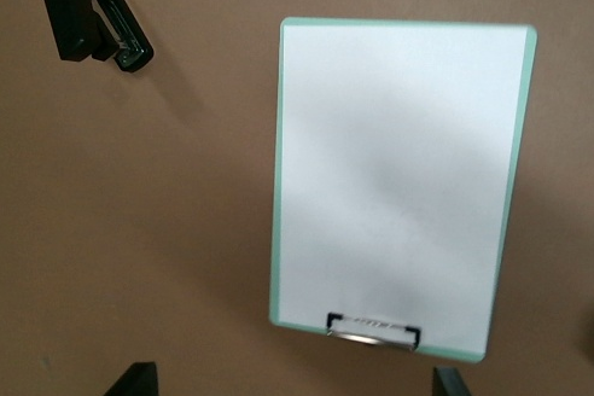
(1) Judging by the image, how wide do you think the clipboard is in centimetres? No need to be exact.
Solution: 22 cm
